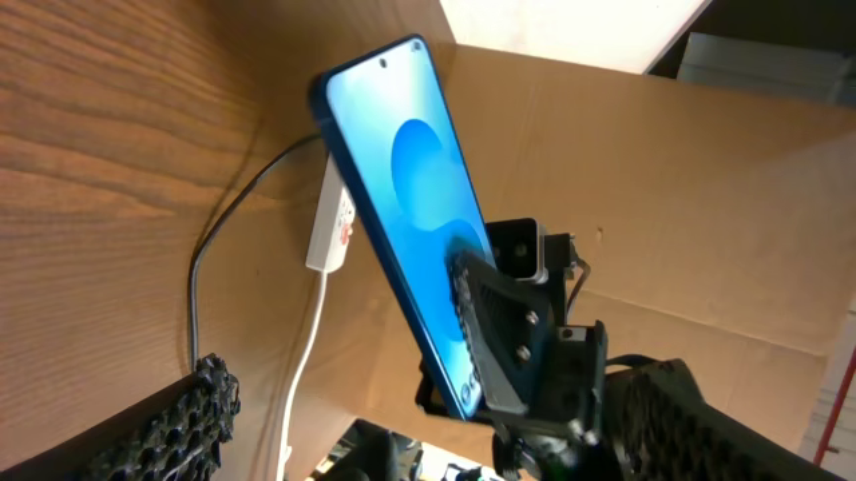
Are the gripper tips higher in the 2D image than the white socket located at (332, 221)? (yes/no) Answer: no
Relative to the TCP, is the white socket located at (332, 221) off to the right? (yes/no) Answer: no
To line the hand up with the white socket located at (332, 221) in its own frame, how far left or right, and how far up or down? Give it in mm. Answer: 106 mm left, 115 mm down
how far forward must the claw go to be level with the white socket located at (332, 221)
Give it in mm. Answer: 358 mm
